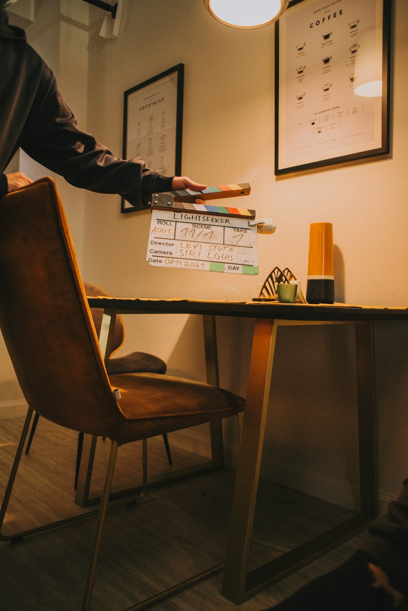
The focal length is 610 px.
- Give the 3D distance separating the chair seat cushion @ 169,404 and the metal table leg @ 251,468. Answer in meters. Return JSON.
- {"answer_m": 0.27}
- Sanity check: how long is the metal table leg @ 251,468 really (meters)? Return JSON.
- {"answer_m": 0.74}
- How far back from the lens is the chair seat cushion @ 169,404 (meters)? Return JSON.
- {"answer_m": 1.58}
